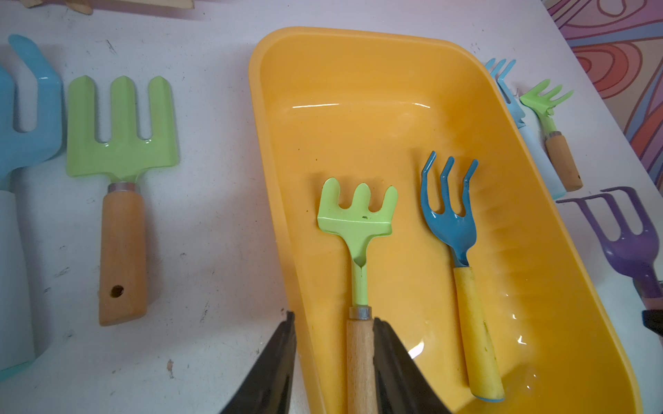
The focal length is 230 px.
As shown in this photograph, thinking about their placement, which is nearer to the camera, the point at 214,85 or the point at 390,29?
the point at 214,85

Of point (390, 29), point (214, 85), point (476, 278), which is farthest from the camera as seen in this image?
point (390, 29)

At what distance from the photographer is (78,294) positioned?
5.98 inches

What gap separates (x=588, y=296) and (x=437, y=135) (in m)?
0.20

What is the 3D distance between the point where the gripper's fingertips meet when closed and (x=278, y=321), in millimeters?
102

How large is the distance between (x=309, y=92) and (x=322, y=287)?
0.18m

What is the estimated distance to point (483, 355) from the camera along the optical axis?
0.666 feet

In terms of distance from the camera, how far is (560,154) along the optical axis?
0.34 m

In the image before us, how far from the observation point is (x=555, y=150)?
35.0 cm

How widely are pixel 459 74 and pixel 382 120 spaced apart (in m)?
0.10

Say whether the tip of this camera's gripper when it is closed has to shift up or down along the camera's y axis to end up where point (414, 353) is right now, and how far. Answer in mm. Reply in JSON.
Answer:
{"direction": "down", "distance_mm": 75}

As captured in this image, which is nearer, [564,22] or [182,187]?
[182,187]

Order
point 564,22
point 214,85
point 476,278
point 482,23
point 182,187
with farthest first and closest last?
1. point 564,22
2. point 482,23
3. point 476,278
4. point 214,85
5. point 182,187

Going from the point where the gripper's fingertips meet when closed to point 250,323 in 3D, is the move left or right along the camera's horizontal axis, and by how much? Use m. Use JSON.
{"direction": "left", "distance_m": 0.062}

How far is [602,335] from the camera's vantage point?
19.4cm

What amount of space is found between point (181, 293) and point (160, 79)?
0.571 feet

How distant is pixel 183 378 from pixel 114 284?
0.240 ft

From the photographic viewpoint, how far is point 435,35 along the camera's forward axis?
14.47 inches

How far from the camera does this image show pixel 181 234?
7.06 inches

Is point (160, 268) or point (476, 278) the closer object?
point (160, 268)

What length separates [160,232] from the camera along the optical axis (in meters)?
0.18

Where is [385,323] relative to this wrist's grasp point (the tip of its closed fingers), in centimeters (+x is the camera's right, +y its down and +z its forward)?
(2.0, -0.7, -0.6)

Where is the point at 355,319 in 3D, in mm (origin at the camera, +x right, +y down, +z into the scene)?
(19, 89, 188)

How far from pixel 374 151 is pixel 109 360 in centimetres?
26.3

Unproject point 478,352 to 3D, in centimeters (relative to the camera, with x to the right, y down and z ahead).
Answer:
(13.0, 12.4, 20.5)

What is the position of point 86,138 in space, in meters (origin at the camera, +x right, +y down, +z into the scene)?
(-0.187, -0.046, 0.176)

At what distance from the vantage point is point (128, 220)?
0.513 feet
